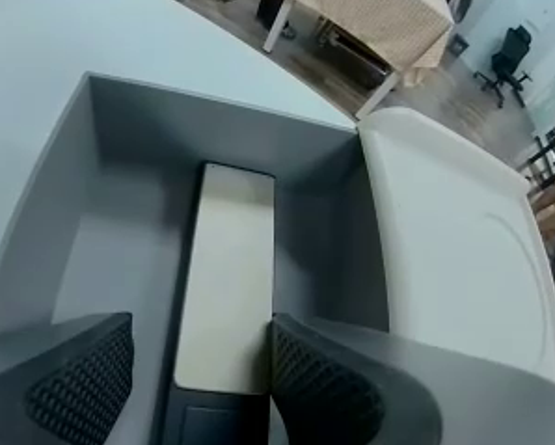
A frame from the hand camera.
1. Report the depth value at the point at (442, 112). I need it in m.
2.44
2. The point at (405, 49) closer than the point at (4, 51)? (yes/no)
No.
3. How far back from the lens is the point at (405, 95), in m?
2.21
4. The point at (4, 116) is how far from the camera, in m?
0.11
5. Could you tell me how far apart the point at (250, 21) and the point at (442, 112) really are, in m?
1.89
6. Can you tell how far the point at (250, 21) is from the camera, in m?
1.76
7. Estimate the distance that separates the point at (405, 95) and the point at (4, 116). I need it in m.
2.63
